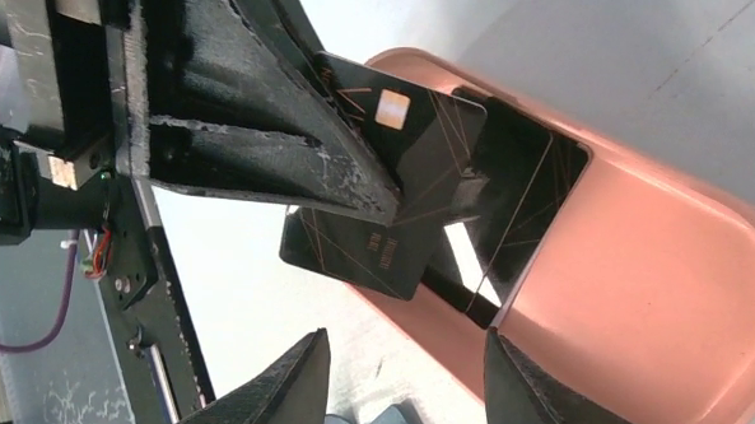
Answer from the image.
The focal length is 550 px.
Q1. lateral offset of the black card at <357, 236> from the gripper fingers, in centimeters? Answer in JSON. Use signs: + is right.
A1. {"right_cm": -1.8}

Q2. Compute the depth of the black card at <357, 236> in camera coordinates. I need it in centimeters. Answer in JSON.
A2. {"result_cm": 19.9}

